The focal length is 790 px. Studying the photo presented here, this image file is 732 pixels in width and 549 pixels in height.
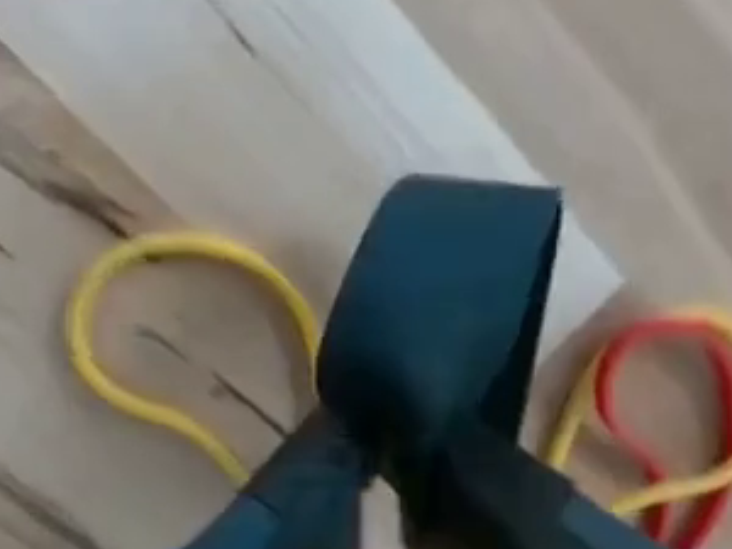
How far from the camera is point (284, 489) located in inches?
2.85

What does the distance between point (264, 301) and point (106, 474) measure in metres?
0.036

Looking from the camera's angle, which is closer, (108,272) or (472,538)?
(472,538)

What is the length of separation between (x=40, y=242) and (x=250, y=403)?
0.129 feet

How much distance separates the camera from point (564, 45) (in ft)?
0.398

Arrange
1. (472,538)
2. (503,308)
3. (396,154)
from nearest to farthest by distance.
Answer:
(472,538) < (503,308) < (396,154)

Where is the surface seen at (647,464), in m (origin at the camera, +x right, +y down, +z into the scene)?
(0.047, 0.032, 0.136)

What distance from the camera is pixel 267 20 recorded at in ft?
0.367

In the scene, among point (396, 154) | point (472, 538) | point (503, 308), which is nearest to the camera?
point (472, 538)

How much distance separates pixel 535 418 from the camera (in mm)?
132

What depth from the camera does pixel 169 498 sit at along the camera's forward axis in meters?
0.121

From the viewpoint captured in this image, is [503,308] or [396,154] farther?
[396,154]

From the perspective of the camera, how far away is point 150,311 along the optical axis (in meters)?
0.116

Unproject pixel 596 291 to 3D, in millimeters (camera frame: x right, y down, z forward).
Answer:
(37, 3, 130)

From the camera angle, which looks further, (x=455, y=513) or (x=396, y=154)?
(x=396, y=154)

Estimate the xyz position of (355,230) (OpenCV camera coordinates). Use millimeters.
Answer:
(-2, -7, 120)

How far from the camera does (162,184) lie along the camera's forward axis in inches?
4.44

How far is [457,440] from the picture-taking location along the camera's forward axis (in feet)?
0.284

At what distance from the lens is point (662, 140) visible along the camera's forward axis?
12.7 cm

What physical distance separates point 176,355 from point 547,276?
0.182 ft

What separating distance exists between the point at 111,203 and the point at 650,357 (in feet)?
0.294

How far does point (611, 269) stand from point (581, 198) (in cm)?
1.3
